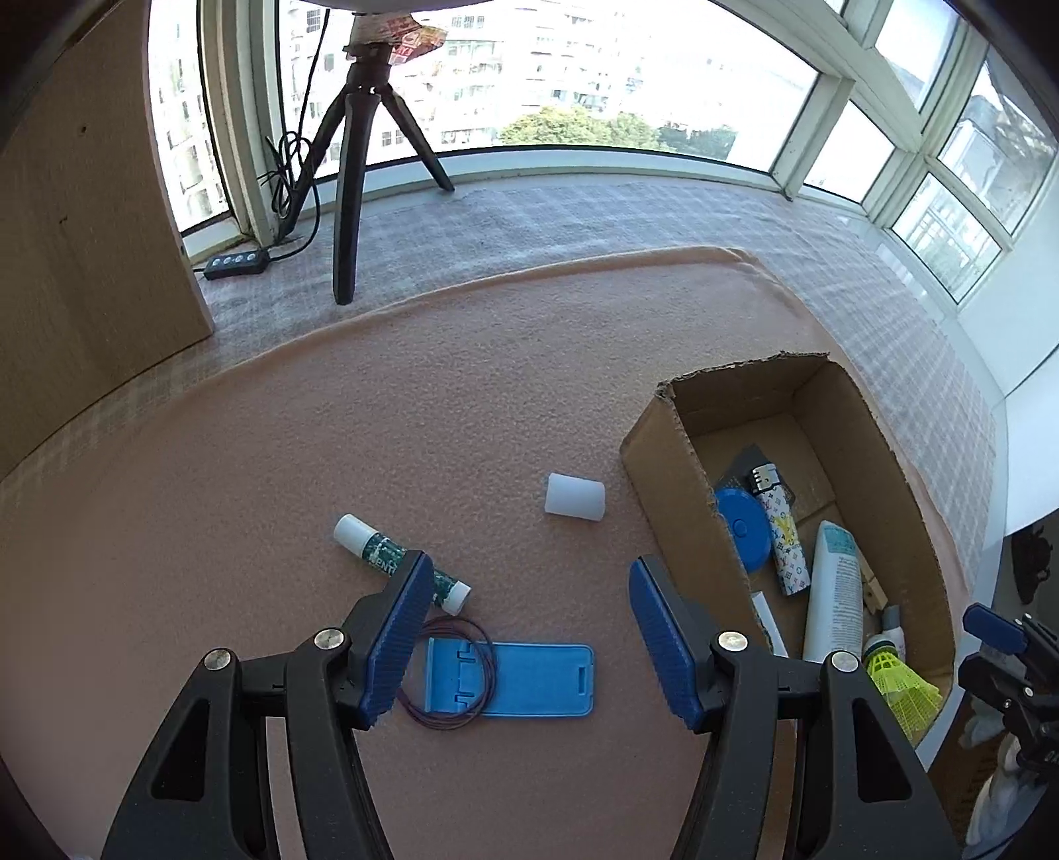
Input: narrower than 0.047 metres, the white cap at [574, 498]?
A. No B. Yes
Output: B
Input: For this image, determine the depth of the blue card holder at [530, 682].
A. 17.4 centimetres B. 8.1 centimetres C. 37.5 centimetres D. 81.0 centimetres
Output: A
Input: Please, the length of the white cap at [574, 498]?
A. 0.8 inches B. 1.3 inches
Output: B
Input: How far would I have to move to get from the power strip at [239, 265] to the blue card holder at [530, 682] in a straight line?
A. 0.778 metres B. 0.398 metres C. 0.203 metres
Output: B
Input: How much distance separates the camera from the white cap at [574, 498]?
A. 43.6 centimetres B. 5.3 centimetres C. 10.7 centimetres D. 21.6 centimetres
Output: D
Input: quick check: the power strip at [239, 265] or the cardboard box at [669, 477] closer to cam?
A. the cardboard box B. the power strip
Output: A
